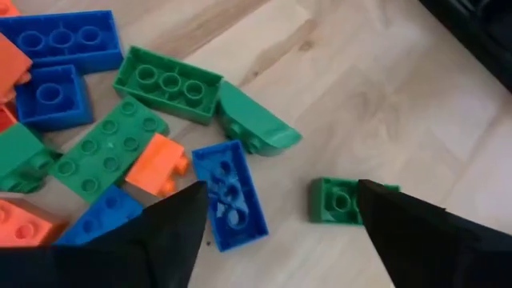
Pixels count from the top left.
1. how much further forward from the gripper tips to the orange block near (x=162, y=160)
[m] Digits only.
0.039
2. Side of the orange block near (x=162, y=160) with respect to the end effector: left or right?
left
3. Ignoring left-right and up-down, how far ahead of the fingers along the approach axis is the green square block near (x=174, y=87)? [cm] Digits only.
8.2
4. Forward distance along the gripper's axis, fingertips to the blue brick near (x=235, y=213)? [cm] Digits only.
4.1
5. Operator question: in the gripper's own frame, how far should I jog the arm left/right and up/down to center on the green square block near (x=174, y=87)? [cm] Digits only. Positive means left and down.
6.6, -3.0
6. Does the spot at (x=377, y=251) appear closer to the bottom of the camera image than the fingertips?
yes
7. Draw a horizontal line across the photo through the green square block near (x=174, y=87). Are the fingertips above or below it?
below
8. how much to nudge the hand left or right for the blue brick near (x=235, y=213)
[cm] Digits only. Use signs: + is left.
2.4
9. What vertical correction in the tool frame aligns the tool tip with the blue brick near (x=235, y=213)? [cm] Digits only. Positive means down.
4.1
